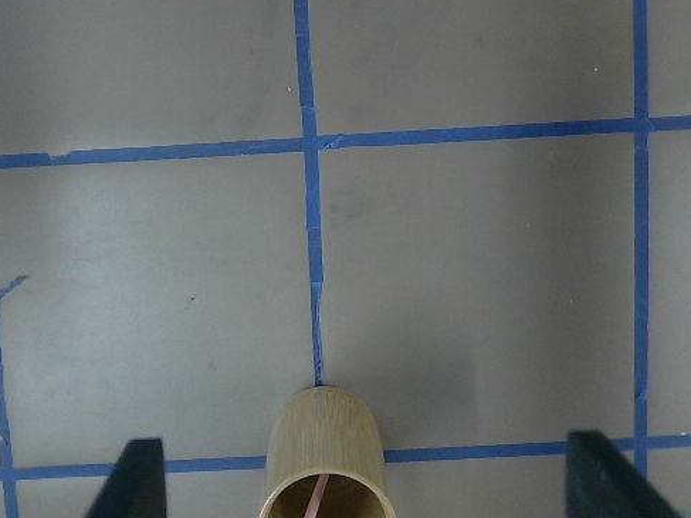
[request] What translation, sideways and vertical only, points the jaws at the pink chopstick? Use mm. Answer in JSON. Positive means right and down.
[reply] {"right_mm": -13, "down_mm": 163}
[request] What is the remaining forward travel for the fingers to reach the pink chopstick? Use mm. Answer in JSON.
[reply] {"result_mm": 241}
